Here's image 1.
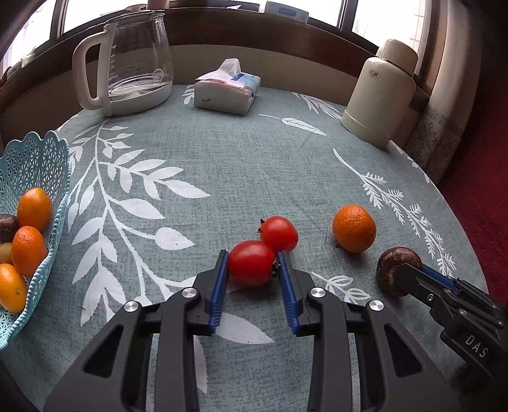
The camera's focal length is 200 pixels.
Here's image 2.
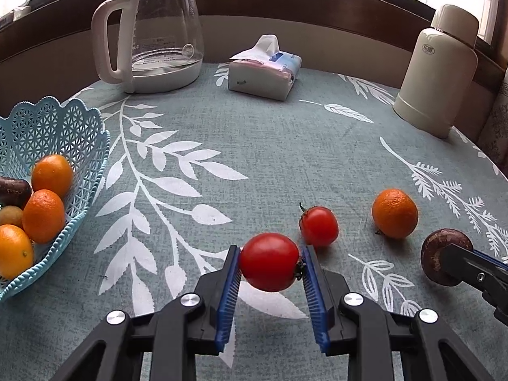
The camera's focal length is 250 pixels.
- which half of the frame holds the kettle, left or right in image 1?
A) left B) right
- A
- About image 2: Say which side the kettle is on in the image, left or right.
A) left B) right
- A
